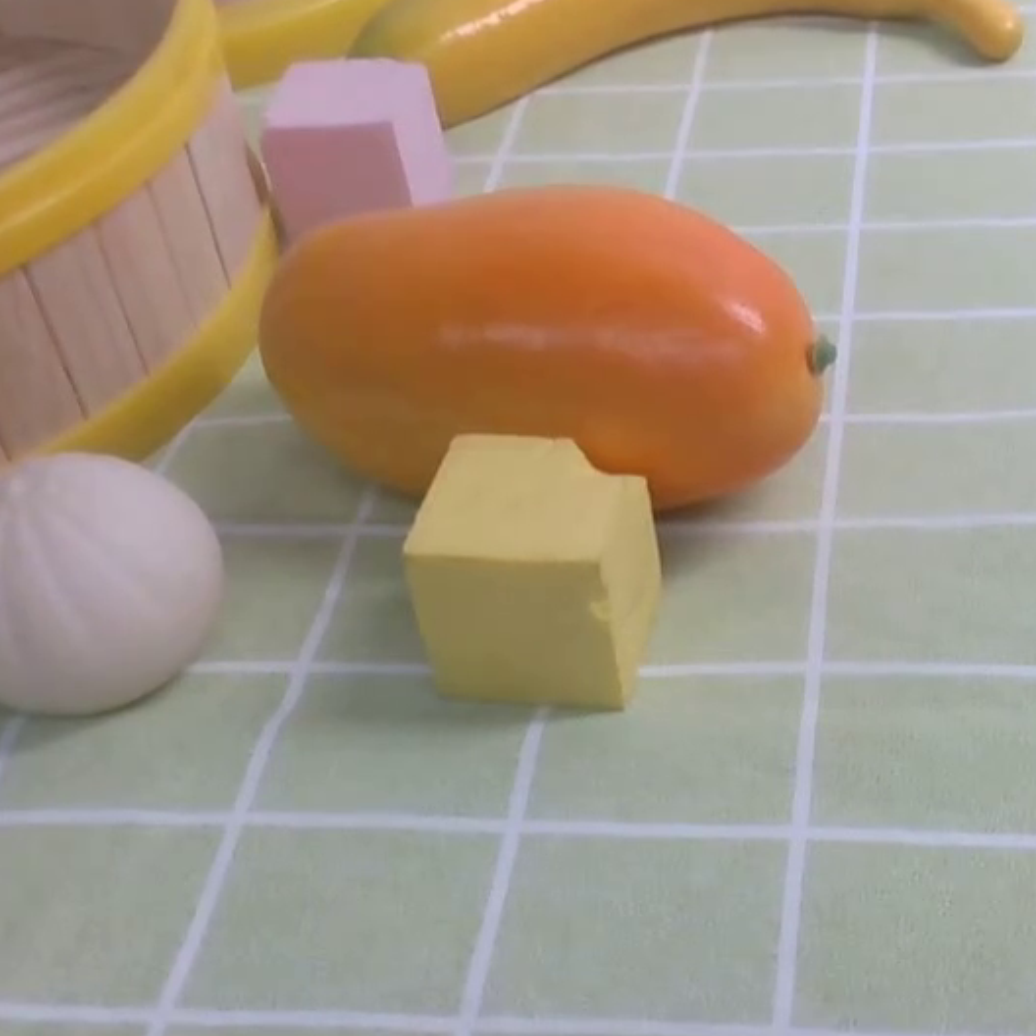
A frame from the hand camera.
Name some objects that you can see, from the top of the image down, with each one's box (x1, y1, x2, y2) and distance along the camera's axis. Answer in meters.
- pink block: [259, 59, 453, 241], 0.413 m
- yellow cube block: [404, 436, 661, 708], 0.302 m

